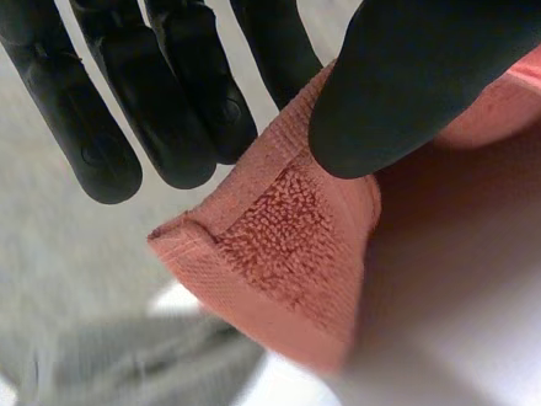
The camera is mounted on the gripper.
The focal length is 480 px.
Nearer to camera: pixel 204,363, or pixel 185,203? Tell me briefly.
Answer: From the camera's viewpoint, the closer of pixel 204,363 and pixel 185,203 is pixel 204,363.
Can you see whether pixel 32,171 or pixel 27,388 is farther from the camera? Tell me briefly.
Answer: Between pixel 27,388 and pixel 32,171, the one that lies farther from the camera is pixel 32,171.
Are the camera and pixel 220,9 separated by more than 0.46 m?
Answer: Yes
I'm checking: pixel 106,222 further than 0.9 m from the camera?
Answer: No
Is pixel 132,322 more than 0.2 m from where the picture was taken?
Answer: Yes
